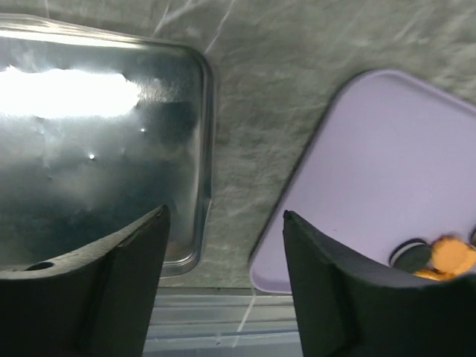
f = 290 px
Measured at the fingertips, my distance to the tray at (x=384, y=178) is 17.3 cm.
